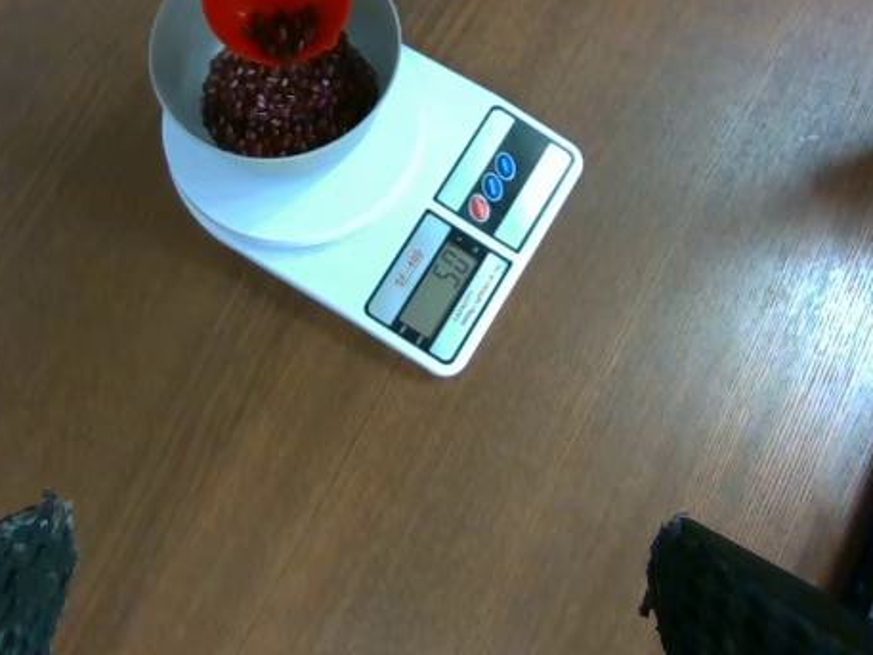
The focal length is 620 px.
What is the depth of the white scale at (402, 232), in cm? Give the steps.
Real size ~ 15.2 cm
Edges: (288, 284), (426, 60)
Size in pixels = sqrt((426 - 288)**2 + (284 - 60)**2) = 263 px
Distance = focal length * real size / size in pixels = 620 * 15.2 / 263 = 35.8 cm
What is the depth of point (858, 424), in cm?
33.4
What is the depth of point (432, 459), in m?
0.337
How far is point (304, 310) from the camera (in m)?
0.355
